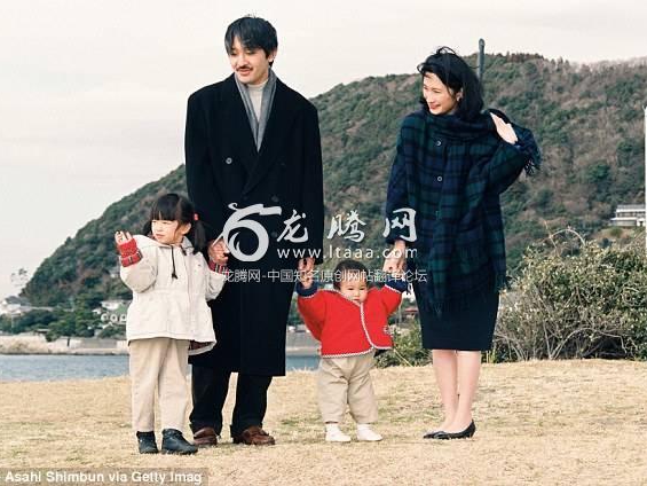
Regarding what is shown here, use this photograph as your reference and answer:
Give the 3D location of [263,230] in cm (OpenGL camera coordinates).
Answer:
(-30, 6, -945)

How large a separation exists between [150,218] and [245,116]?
79 cm

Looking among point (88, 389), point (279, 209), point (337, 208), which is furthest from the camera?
point (337, 208)

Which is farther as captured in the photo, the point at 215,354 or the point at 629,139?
the point at 629,139

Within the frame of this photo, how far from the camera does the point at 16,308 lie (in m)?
49.0

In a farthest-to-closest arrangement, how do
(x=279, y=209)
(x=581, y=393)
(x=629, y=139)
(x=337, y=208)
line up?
(x=629, y=139)
(x=337, y=208)
(x=581, y=393)
(x=279, y=209)

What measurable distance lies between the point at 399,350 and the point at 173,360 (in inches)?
470

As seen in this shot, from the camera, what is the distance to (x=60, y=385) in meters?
18.1

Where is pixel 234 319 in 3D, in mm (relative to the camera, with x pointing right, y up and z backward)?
(-455, -388, -9569)

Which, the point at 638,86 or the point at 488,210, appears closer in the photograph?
the point at 488,210

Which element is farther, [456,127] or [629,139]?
[629,139]

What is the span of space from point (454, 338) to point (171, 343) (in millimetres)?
1538

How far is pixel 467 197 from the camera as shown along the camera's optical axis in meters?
9.58

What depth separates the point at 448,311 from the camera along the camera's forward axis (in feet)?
31.9

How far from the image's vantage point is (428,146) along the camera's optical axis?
32.0ft

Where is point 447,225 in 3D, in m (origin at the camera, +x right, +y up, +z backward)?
(0.63, 0.09, -9.59)

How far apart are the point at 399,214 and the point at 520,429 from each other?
2.66 m

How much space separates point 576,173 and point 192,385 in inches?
1905

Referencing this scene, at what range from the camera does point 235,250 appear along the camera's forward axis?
9491mm

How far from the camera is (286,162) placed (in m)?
9.64

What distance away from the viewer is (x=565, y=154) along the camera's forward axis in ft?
197

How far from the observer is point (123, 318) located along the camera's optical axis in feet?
39.6

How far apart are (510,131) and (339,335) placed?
139cm
